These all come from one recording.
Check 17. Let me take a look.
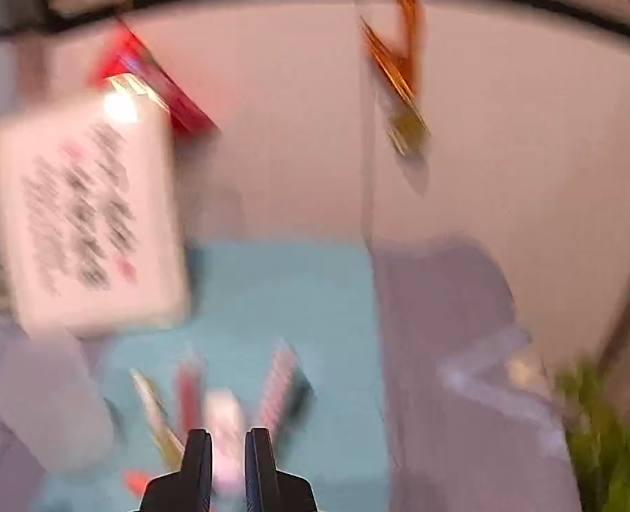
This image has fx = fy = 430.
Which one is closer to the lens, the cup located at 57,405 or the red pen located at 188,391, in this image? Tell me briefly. The cup.
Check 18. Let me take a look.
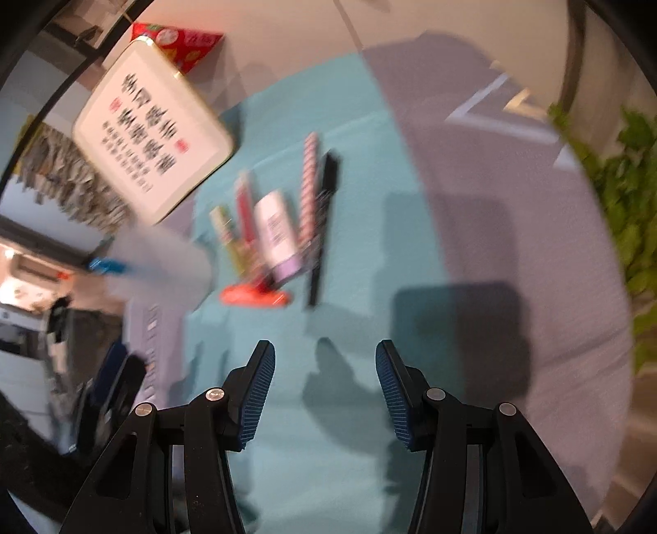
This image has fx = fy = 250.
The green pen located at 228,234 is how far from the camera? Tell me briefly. 22.3 cm or so.
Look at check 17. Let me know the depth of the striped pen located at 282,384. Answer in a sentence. I'd say 33.5 cm.
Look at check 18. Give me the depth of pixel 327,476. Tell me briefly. 14.0 cm.
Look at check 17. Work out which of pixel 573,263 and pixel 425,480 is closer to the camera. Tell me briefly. Going with pixel 425,480.
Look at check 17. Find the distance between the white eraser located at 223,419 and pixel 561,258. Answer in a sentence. It comes to 65.2 cm.
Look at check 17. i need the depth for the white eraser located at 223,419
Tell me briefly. Roughly 28.6 cm from the viewpoint.
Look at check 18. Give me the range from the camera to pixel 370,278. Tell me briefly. Depth: 17.0 cm.
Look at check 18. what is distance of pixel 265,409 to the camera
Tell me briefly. 17.4 cm from the camera.
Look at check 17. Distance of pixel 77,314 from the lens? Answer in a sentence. It's roughly 38.0 cm from the lens.
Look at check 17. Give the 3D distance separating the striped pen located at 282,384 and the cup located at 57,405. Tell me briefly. Just about 17.9 cm.
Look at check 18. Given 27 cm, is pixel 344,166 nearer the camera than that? yep
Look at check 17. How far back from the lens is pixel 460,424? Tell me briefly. Estimated at 30.4 cm.
